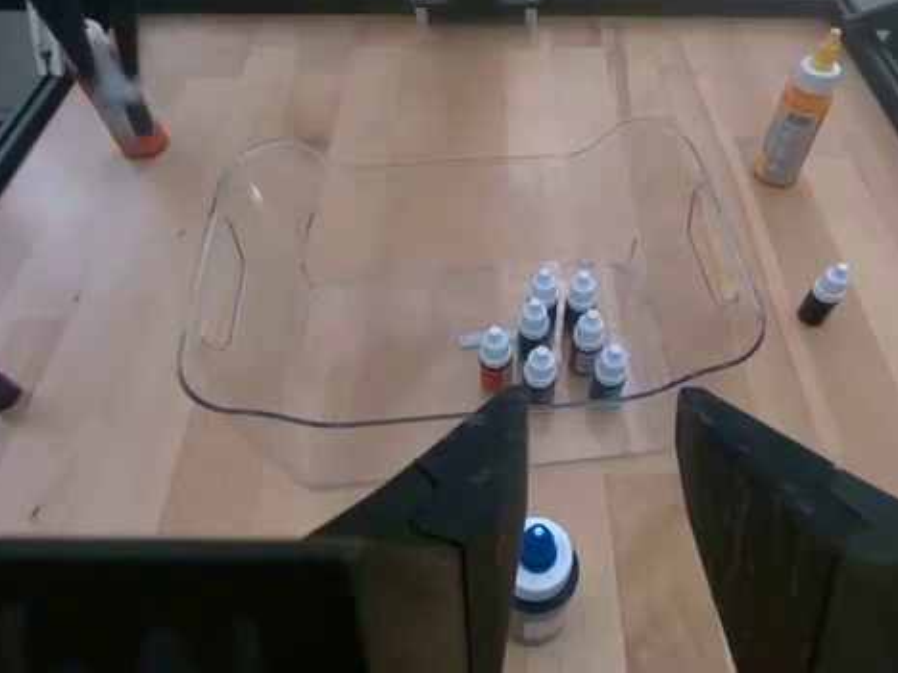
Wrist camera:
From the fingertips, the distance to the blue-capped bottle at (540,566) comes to 141 mm.
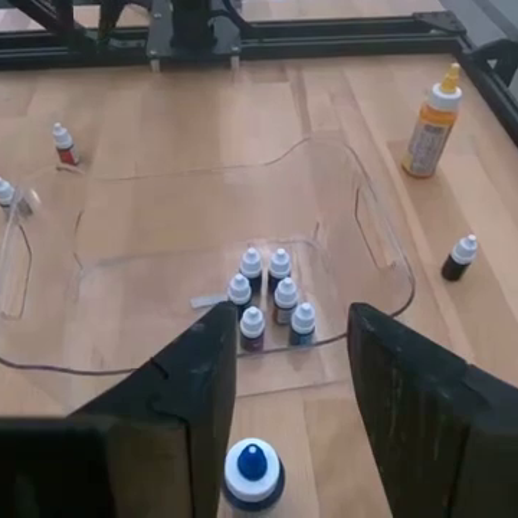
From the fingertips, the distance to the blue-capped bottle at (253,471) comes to 146 mm.
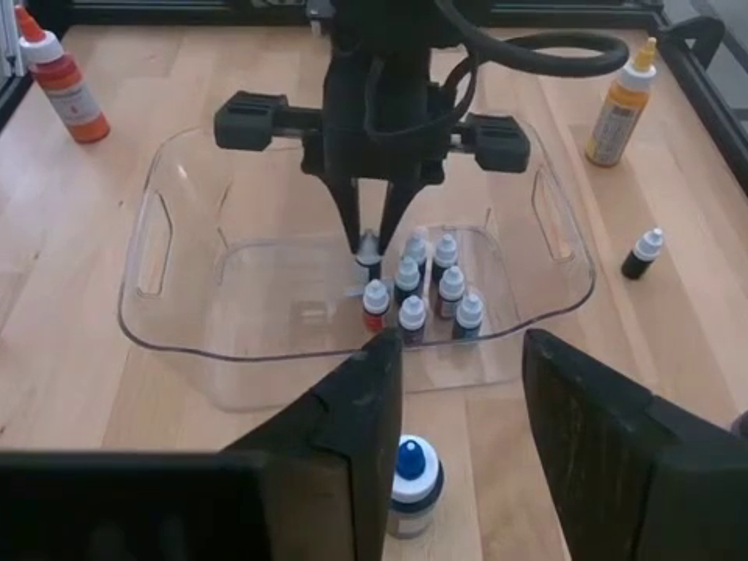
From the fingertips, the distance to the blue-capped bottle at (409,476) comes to 142 mm.
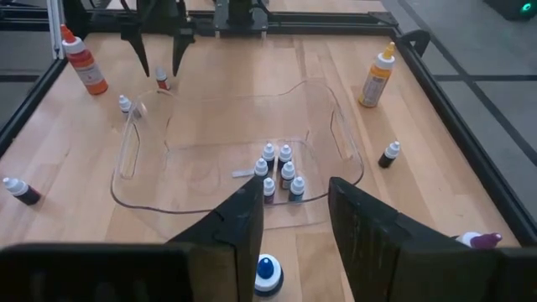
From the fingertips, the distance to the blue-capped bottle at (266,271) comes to 144 mm.
